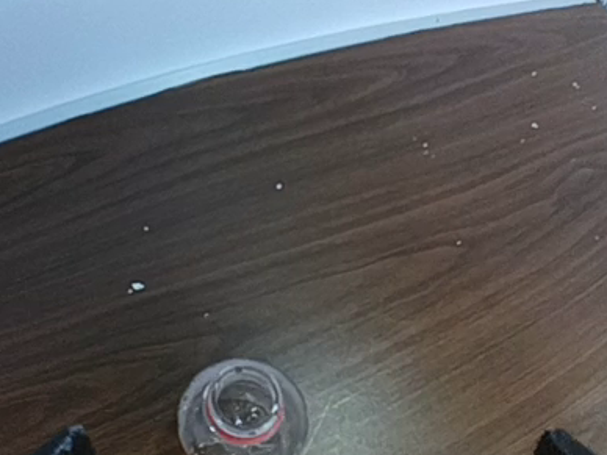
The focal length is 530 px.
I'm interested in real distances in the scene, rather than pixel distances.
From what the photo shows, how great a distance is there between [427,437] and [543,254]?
0.636 ft

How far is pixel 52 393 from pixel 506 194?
40.4cm

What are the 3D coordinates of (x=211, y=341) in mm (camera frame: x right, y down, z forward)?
(-63, 79, 355)

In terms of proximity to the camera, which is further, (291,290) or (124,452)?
(291,290)

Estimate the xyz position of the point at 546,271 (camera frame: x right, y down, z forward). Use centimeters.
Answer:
(20.8, 4.0, 41.9)

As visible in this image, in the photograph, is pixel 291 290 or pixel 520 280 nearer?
pixel 291 290

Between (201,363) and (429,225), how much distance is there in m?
0.212

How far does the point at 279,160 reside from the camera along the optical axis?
438 millimetres

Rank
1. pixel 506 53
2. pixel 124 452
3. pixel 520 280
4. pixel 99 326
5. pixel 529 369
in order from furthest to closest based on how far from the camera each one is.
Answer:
pixel 506 53, pixel 520 280, pixel 529 369, pixel 99 326, pixel 124 452

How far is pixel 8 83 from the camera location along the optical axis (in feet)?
1.291

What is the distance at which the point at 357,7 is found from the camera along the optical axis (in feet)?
1.704

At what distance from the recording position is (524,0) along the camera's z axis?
0.629 meters

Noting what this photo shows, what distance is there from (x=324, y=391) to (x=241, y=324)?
0.074 meters

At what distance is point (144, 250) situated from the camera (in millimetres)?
381

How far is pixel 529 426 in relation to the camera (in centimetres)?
35.1

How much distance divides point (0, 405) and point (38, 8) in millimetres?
297

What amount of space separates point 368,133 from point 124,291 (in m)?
0.251

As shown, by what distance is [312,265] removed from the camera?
0.395 metres

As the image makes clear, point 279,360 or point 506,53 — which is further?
point 506,53

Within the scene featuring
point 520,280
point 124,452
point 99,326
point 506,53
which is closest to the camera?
point 124,452

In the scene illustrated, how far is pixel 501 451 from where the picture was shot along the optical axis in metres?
0.339

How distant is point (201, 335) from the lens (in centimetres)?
35.7

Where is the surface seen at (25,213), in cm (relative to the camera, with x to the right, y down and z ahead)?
(-22.1, -0.9, 38.1)
